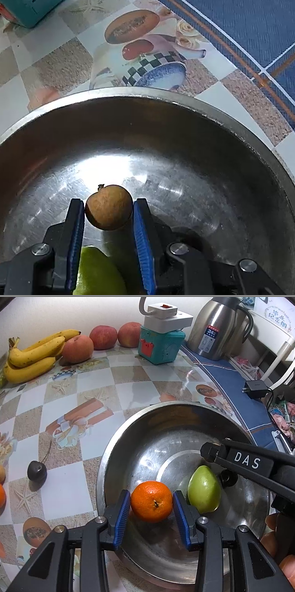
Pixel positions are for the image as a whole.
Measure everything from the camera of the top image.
**Between the small brown fruit at pixel (109, 206) and the spot at (290, 52), how far is it?**
Approximately 18.9 cm.

**The small brown fruit at pixel (109, 206) is how far from the camera?**
11.4 cm from the camera.

**What's the depth to the spot at (109, 12)?**
Roughly 20.4 cm.

**Given 8.7 cm, is the spot at (212, 16) nearer the camera than that? Return a boolean.**
false

**what's the real distance the spot at (36, 137) to the spot at (166, 286)**
About 12.5 cm, straight-line.

